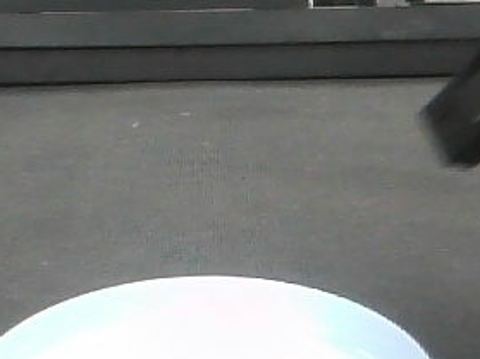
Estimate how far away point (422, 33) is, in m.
0.98
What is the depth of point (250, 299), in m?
0.42
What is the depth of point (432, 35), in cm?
98.1
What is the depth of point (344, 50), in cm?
98.8
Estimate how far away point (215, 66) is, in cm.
100.4
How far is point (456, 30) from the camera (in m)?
0.98
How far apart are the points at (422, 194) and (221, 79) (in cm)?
45.4
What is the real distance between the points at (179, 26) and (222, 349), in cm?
68.5
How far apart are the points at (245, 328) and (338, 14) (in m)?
0.67
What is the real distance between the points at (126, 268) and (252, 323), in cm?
10.9
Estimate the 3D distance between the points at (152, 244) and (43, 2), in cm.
139.0
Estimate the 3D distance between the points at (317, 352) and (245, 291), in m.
0.05
